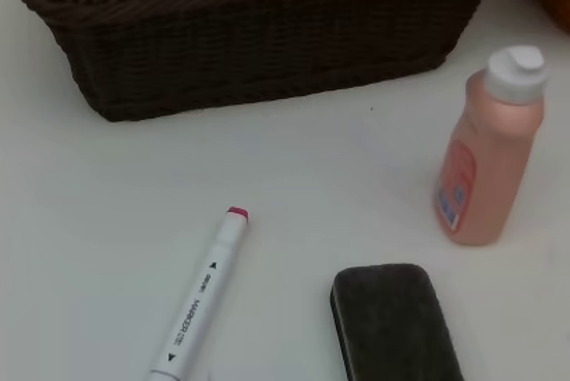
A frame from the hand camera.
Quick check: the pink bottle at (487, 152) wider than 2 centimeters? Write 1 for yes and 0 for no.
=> 1
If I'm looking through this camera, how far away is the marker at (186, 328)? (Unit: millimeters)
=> Approximately 451 millimeters.
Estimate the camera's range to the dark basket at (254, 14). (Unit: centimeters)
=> 49.2 centimeters or so.
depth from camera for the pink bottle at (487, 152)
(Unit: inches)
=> That's 17.0 inches.
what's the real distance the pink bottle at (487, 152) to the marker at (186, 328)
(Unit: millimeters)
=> That's roughly 178 millimeters.
